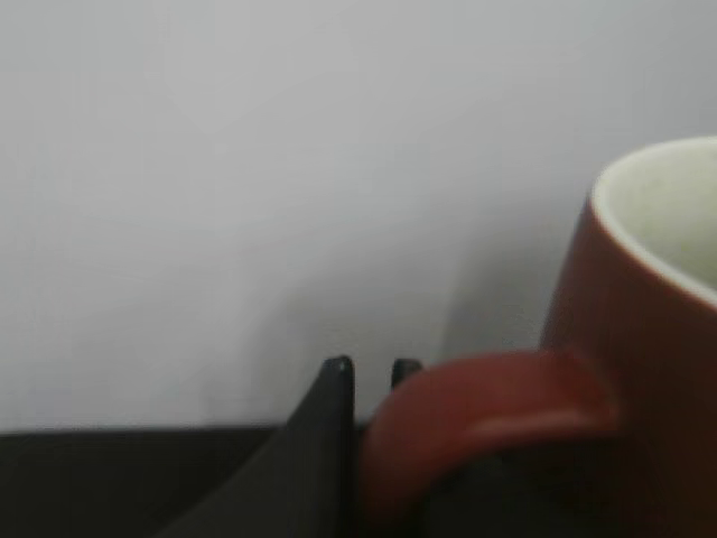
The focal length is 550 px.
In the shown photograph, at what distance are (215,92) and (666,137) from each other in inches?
5.32

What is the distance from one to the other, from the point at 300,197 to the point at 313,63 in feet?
0.141

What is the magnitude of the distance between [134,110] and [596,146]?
140 mm

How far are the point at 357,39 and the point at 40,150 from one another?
10.6cm

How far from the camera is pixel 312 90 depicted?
163 mm

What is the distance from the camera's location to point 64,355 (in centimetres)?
21.2

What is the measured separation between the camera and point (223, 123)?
170 mm

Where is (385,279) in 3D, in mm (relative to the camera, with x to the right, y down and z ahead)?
(10, 10, 196)

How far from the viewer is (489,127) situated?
0.167 m

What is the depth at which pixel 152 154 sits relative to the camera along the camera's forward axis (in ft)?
0.576

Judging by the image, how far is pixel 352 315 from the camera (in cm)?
20.3

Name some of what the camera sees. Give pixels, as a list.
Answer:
- red cup (650, 337)

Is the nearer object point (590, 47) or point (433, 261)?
point (590, 47)

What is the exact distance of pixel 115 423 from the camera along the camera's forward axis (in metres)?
0.191

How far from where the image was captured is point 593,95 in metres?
0.160

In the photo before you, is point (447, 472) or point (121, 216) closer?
point (447, 472)

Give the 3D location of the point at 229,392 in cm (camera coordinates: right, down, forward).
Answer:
(-4.7, 5.2, 20.0)

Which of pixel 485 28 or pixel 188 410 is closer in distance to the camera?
pixel 485 28
